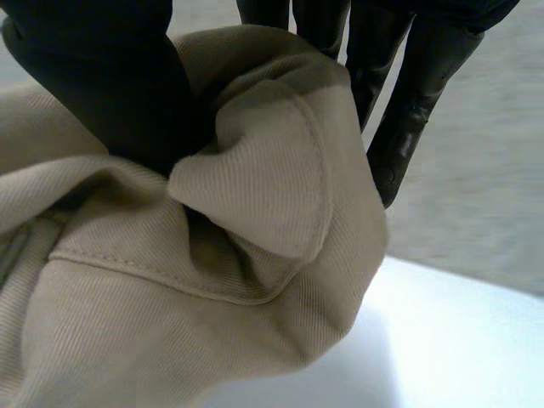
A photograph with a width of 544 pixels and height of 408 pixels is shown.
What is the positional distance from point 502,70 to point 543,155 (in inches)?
4.55

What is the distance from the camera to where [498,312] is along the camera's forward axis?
0.35m

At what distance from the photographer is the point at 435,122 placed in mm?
425

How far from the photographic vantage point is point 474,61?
40.3cm

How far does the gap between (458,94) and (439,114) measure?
3.1 centimetres

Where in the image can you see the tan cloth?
(212,255)

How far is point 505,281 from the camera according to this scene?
44.0cm

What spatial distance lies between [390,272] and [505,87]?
0.864 feet

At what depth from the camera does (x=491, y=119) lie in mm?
410

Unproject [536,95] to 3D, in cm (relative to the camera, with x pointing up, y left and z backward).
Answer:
(12.6, -31.8, -39.4)

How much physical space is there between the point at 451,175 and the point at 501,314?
6.83 inches

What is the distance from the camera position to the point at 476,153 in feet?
1.38

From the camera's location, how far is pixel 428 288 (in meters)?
0.37

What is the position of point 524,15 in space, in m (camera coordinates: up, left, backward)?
(0.214, -0.295, -0.383)

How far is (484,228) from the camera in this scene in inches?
17.07
